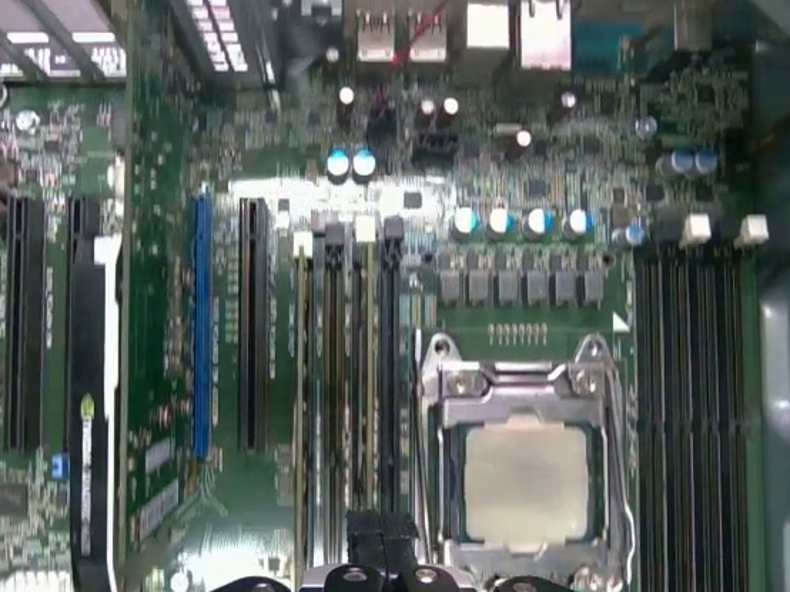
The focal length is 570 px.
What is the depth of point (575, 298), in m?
0.206
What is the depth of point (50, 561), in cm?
19.9
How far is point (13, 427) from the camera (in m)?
0.195
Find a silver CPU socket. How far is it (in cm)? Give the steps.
Position in the image: (524, 477)
Opposite edges: (437, 463), (625, 463)
Size in the image = 625 - 437 = 188 px
Actual size: about 6.7 cm
Depth = focal length * actual size / size in the image = 570 * 6.7 / 188 = 20.3 cm
